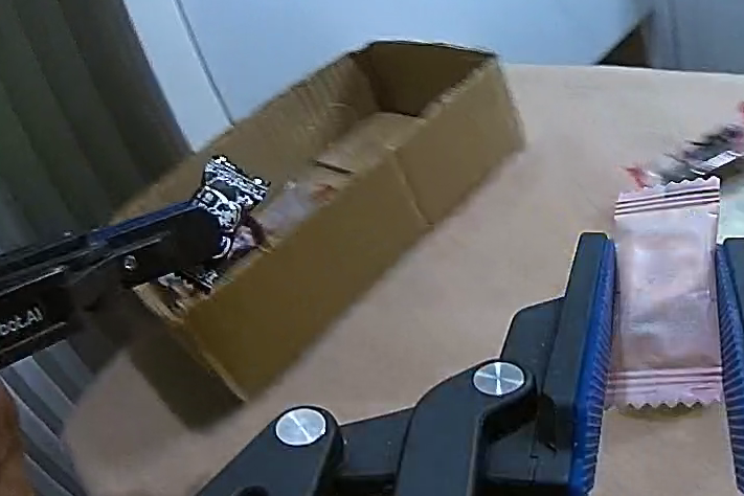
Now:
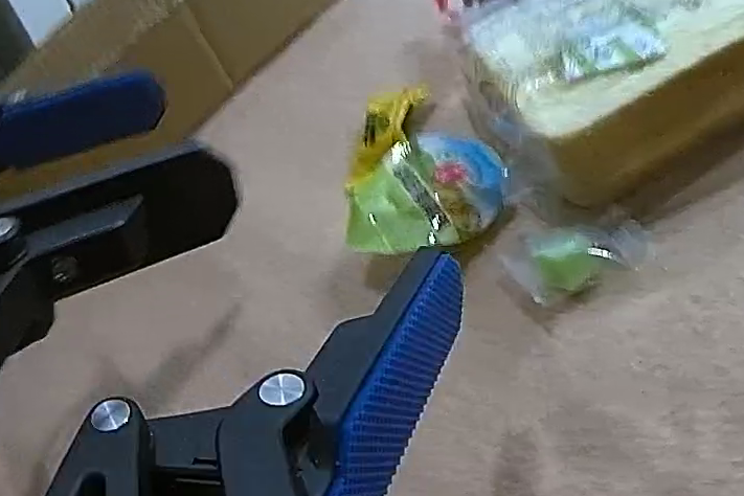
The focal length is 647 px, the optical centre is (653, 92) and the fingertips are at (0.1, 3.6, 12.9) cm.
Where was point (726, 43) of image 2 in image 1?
out of view
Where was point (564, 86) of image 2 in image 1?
out of view
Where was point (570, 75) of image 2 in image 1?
out of view
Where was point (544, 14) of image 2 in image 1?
out of view
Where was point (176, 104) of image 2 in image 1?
[379, 238]
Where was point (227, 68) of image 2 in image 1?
[423, 209]
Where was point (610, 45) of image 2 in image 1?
out of view
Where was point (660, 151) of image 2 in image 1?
out of view
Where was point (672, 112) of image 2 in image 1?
out of view
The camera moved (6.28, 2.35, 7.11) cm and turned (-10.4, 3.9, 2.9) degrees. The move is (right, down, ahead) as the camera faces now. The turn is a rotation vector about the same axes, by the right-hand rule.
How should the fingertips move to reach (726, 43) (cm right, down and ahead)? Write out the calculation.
In image 1: out of view, so can't triangulate
Estimated depth ≈ 18.4 cm
Right of the camera = (x - centre x) * depth / focal length = (726 - 653) * 18.4 / 647 = 2.1 cm
Down from the camera = (y - centre y) * depth / focal length = (43 - 92) * 18.4 / 647 = -1.4 cm
From the fingertips = (right, down, depth) - fingertips = (2.1, -1.4, 18.4) - (0.1, 3.6, 12.9) = (2.0, -5.0, 5.5) cm
Would the fingertips close on that exact spot? no
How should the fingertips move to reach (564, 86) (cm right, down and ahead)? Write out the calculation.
In image 1: out of view, so can't triangulate
Estimated depth ≈ 18.5 cm
Right of the camera = (x - centre x) * depth / focal length = (564 - 653) * 18.5 / 647 = -2.5 cm
Down from the camera = (y - centre y) * depth / focal length = (86 - 92) * 18.5 / 647 = -0.2 cm
From the fingertips = (right, down, depth) - fingertips = (-2.5, -0.2, 18.5) - (0.1, 3.6, 12.9) = (-2.6, -3.8, 5.6) cm
Would the fingertips close on that exact spot? no
